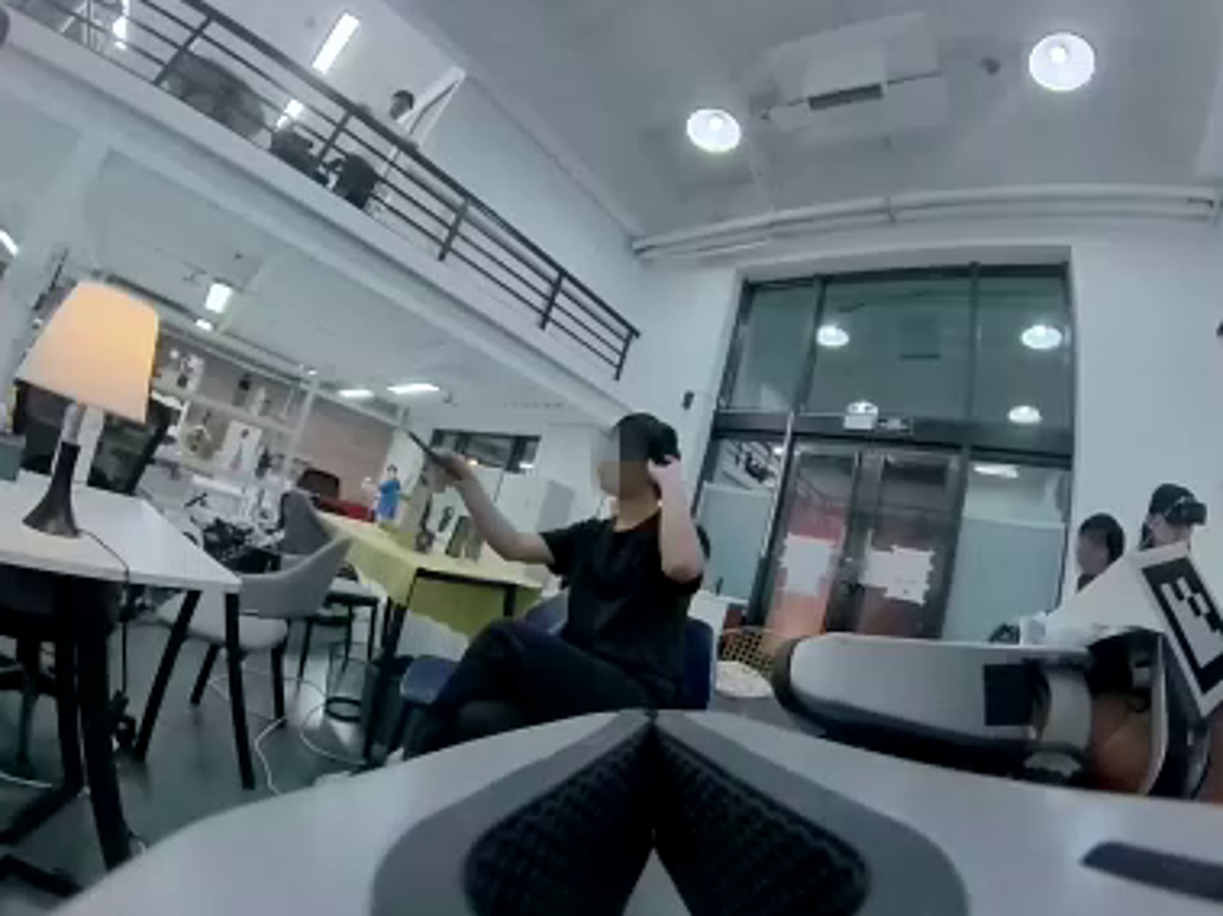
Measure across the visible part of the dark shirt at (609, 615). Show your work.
True size ≈ 34.2 cm
Endpoints: (564, 624), (688, 602)
Size in pixels = √((688 - 564)² + (624 - 602)²) = 126 px
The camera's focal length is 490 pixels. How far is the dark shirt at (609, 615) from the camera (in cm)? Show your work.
Distance from the camera = focal length · true size / size in pixels = 490 · 34.2 / 126 = 133.0 cm
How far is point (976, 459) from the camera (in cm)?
376.6
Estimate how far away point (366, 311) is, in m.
3.759
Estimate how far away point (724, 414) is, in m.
5.210
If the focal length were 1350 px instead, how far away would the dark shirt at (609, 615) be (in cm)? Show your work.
Distance from the camera = focal length · true size / size in pixels = 1350 · 34.2 / 126 = 366.4 cm
